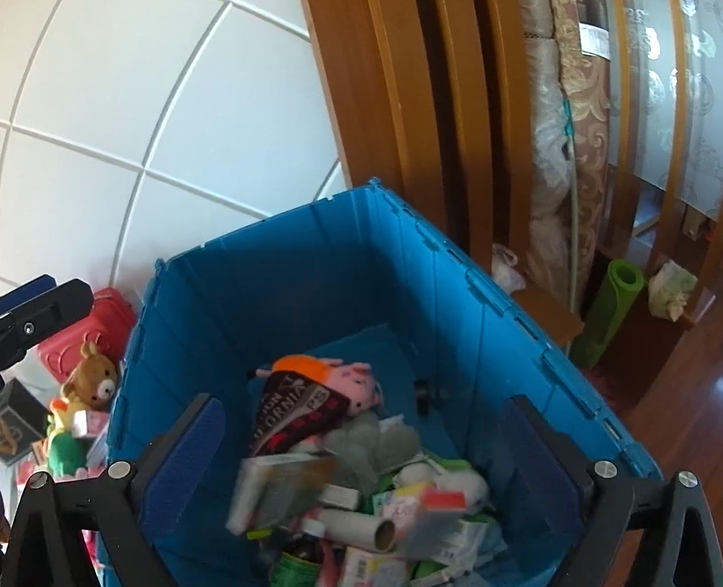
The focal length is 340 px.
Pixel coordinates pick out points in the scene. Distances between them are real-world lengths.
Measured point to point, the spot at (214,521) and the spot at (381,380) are 38.1 cm apart.
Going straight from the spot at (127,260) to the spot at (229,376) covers 43.4 cm.
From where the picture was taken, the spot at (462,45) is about 54.0 cm away.
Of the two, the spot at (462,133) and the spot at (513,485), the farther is the spot at (462,133).
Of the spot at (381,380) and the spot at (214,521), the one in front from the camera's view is the spot at (214,521).
